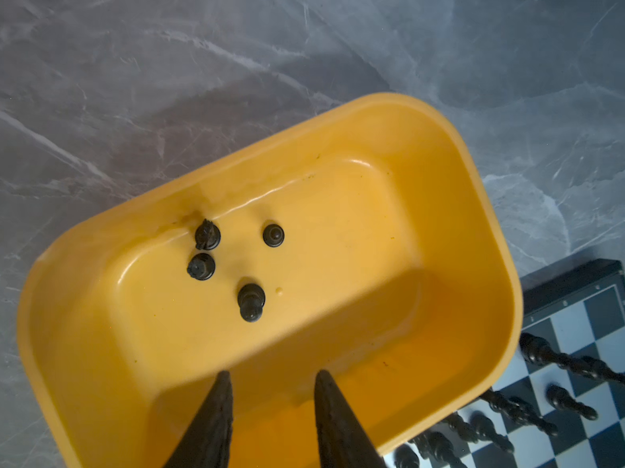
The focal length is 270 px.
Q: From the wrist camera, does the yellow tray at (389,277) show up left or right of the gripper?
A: The yellow tray at (389,277)? right.
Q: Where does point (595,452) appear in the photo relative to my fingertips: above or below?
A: Point (595,452) appears below the fingertips in the photo.
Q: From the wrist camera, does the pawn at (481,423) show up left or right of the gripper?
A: The pawn at (481,423)? right.
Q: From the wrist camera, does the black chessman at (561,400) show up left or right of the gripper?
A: The black chessman at (561,400)? right.
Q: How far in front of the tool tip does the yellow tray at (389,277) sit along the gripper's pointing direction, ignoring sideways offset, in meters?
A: 0.108 m ahead.
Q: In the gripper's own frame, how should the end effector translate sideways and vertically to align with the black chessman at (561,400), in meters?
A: The gripper should go 0.214 m to the right and 0.106 m down.
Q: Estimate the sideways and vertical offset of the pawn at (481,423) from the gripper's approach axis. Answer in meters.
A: The sideways and vertical offset from the gripper's axis to the pawn at (481,423) is 0.152 m to the right and 0.116 m down.
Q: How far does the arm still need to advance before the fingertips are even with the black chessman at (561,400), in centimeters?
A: Still 6.2 cm.
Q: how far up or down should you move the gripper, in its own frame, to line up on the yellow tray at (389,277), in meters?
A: The up/down offset of the yellow tray at (389,277) from the tool axis, in the gripper's own frame, is 0.034 m down.
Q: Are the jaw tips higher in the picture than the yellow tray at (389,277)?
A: No.
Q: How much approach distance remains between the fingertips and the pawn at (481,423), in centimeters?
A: That'd be 5.3 cm.
